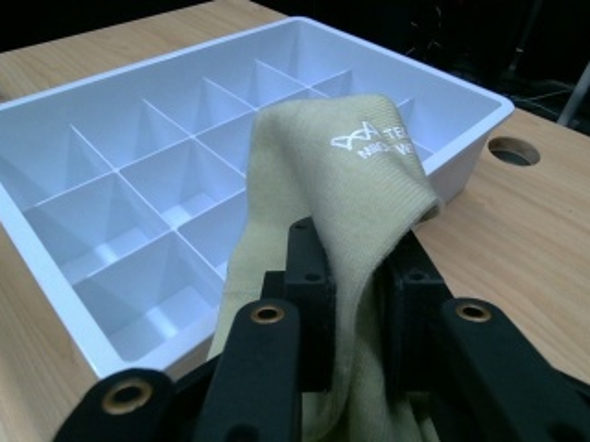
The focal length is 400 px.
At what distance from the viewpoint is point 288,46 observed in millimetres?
406

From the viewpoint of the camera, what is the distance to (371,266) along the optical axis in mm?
77

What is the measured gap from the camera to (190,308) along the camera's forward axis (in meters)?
0.254

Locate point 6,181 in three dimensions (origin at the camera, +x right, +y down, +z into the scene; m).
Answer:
(-0.201, -0.028, 0.288)

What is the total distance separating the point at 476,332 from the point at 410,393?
1.00 inches

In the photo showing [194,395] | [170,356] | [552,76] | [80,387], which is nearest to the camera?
[194,395]

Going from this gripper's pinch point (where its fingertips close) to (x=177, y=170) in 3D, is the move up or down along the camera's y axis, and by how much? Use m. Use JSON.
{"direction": "up", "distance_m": 0.044}

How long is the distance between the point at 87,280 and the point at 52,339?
64 millimetres

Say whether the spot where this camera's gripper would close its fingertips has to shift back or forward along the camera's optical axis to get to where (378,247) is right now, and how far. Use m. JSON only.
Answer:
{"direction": "back", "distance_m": 0.034}

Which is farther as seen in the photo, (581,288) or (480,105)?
(480,105)

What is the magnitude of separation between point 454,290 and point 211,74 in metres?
0.274

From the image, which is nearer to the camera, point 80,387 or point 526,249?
point 80,387

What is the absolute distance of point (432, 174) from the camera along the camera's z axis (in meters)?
0.228

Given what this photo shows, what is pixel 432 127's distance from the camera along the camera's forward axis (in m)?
0.334

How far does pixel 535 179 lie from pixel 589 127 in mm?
1592

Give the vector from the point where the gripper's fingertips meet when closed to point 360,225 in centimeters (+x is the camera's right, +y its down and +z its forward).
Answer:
(-0.1, -0.6, -3.1)

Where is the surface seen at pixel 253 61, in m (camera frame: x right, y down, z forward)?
(-0.039, -0.153, 0.387)

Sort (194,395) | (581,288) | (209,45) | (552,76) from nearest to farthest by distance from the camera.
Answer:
(194,395) < (581,288) < (209,45) < (552,76)

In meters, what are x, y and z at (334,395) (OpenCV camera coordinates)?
(0.008, 0.034, 0.078)

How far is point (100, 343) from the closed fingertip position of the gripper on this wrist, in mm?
103

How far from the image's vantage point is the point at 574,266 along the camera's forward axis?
28.0 centimetres

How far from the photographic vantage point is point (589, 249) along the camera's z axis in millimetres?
292

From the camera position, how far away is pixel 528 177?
1.148 ft

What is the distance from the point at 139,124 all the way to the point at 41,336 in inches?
7.04

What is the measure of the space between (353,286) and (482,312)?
23 mm

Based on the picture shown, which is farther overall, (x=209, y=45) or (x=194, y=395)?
(x=209, y=45)

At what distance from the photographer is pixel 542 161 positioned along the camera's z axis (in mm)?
368
